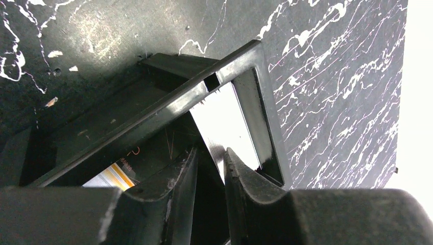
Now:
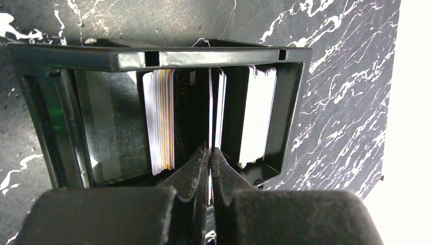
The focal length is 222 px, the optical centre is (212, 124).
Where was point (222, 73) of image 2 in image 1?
hidden
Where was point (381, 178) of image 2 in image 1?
[396, 171]
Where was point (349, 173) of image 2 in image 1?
[362, 170]
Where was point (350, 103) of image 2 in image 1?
[360, 97]
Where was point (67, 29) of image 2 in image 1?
[23, 42]
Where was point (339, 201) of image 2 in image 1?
on the gripper
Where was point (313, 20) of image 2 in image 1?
[316, 10]
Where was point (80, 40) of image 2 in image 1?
[42, 53]
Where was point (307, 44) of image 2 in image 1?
[310, 37]
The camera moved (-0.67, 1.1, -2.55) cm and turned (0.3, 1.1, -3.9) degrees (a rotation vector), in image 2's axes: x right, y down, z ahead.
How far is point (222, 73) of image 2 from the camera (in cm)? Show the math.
Match in image 1: hidden, so can't triangulate
Depth by eye ≈ 15.9 cm
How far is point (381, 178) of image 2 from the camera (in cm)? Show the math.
Match in image 1: (396, 171)
Lens distortion: small
Corrected for the turn = (396, 171) rotated by (-0.3, -1.1, 3.9) degrees = (386, 184)
Disparity in y = 184 - 178 = 6 px, too small to triangulate
Depth by eye ≈ 75.8 cm
